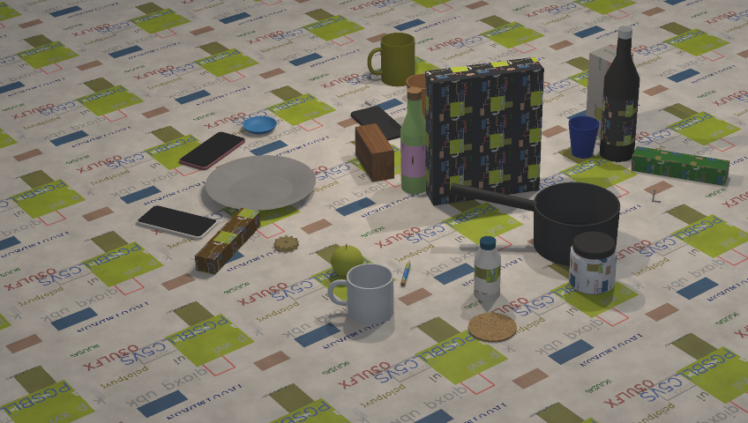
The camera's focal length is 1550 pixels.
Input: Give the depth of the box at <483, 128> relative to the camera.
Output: approximately 10.4 feet
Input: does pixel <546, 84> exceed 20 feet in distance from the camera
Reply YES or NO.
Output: NO
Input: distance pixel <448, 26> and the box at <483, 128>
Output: approximately 2.9 feet
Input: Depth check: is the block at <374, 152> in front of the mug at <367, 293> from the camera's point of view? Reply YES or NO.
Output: NO
